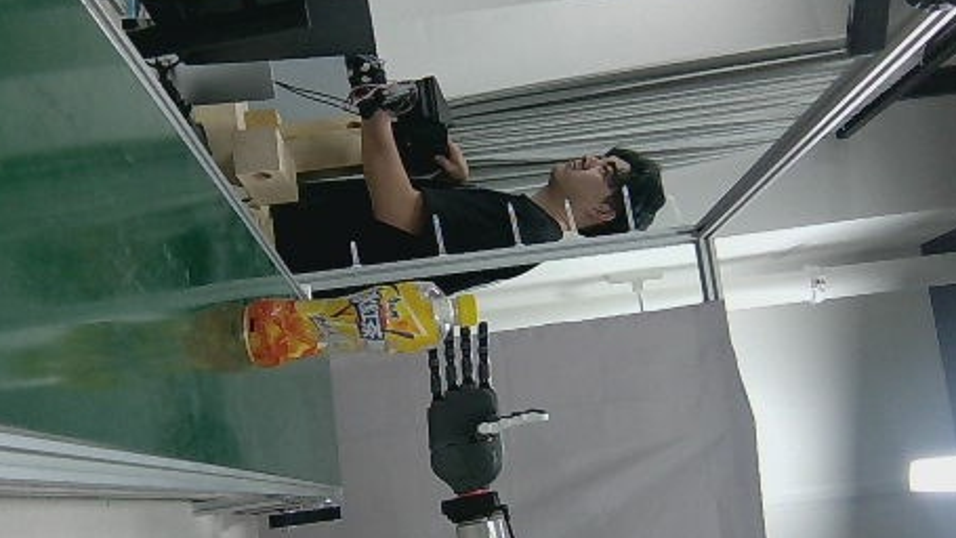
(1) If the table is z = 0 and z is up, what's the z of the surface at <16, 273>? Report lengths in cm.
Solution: About 0.0 centimetres
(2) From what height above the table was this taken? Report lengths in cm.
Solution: About 16.9 centimetres
